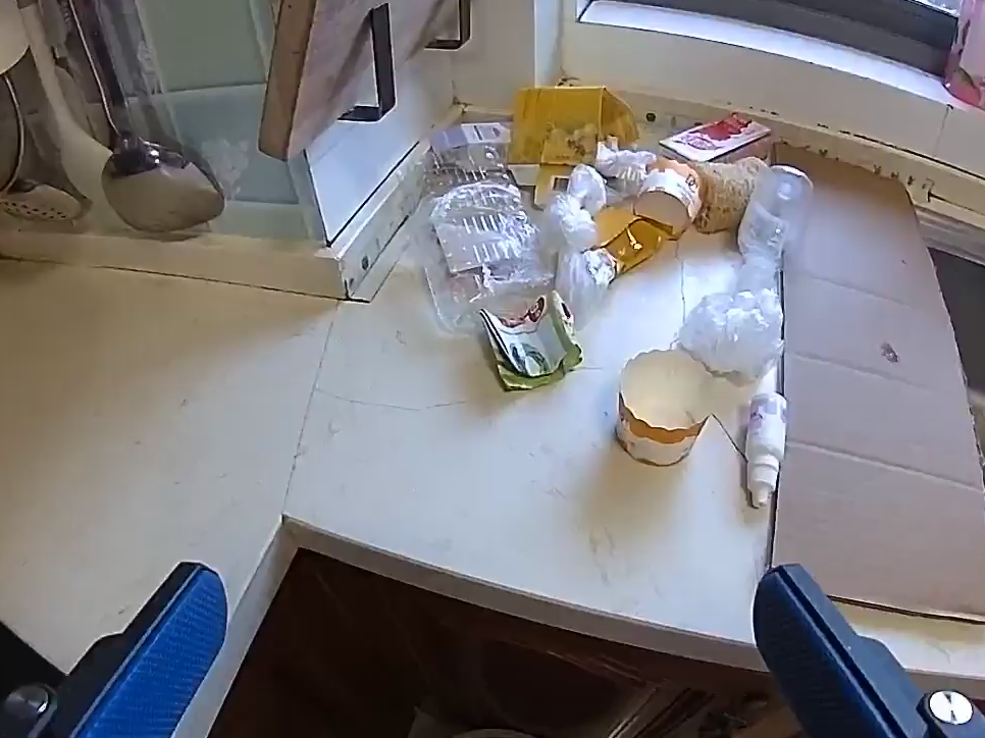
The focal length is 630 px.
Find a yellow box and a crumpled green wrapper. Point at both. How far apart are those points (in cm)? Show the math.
Yellow box: at (563, 125), depth: about 52.4 cm
Crumpled green wrapper: at (532, 341), depth: about 41.9 cm
Offset across the image: about 20.8 cm
Depth offset = 52.4 - 41.9 = 10.5 cm
Total distance = sqrt(offset across the image^2 + depth offset^2) = sqrt(20.8^2 + 10.5^2) = 23.3 cm
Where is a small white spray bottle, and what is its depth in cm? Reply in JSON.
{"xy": [764, 441], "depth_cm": 35.2}
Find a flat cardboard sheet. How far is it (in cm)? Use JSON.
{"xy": [874, 396], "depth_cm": 38.3}
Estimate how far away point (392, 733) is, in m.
0.81
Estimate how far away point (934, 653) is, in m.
0.27
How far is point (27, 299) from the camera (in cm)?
52.9
